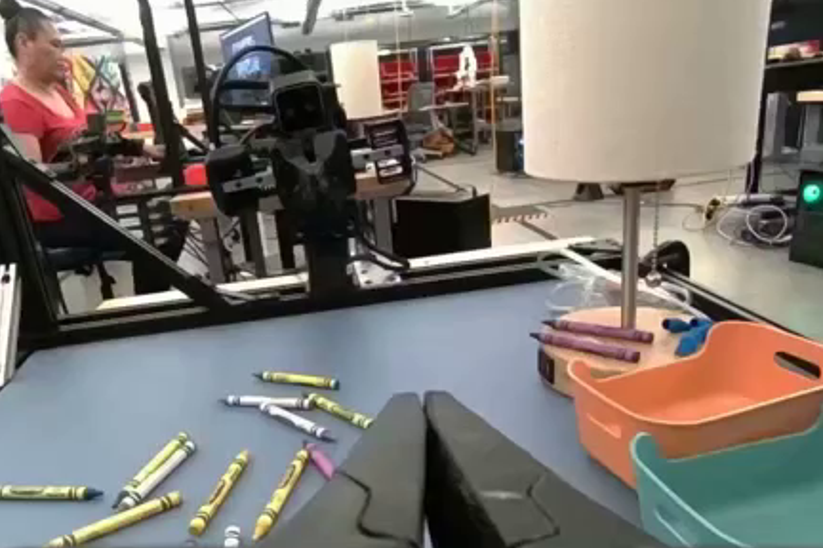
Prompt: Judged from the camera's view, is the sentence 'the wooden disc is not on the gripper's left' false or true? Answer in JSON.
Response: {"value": "true"}

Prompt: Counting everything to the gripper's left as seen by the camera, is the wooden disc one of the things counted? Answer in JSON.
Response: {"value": "no"}

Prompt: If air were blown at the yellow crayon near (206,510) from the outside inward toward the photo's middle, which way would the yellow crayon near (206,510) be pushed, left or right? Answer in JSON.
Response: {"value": "right"}

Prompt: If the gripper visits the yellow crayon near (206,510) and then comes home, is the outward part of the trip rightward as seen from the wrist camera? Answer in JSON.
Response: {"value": "no"}

